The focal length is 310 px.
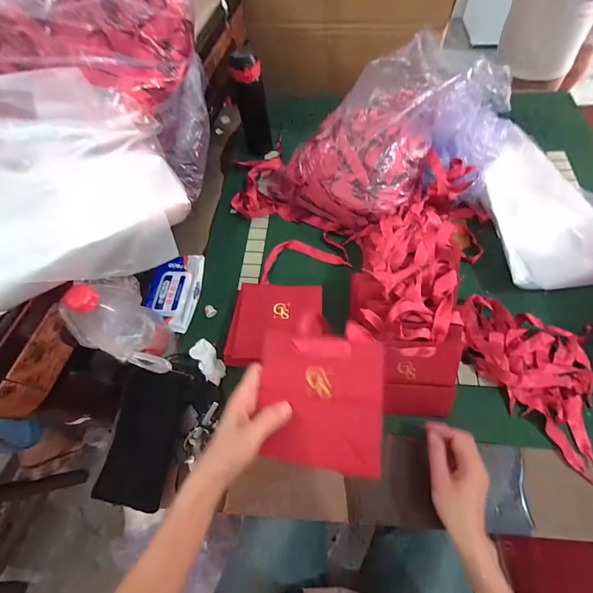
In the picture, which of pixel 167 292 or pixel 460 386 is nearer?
pixel 460 386

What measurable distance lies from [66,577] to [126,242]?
40.93 inches

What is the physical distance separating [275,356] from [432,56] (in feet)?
2.683

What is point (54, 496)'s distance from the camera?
85.7 centimetres

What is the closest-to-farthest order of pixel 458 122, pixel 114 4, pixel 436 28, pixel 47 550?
pixel 114 4, pixel 458 122, pixel 436 28, pixel 47 550

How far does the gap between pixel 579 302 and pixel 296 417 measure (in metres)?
0.574

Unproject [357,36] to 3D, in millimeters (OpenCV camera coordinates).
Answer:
(151, -641, 775)

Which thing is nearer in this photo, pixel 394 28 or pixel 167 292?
pixel 167 292

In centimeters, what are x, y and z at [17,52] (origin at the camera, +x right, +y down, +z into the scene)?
(-35.9, -31.4, 40.5)

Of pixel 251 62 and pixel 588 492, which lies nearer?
pixel 588 492

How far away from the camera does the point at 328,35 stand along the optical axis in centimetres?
77.6

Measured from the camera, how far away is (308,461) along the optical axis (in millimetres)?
337

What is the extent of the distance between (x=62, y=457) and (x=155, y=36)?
3.280ft

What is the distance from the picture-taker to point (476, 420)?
19.33 inches

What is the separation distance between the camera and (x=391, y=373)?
0.467m

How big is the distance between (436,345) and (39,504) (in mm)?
1066

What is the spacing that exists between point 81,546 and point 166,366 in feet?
2.693

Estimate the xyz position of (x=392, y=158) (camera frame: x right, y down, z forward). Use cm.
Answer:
(17.3, -24.8, 56.7)

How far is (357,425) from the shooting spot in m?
0.342

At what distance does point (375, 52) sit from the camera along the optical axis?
79.4 cm

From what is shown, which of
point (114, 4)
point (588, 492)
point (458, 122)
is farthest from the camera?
point (458, 122)

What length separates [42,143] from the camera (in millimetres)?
335

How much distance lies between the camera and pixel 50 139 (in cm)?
33.8
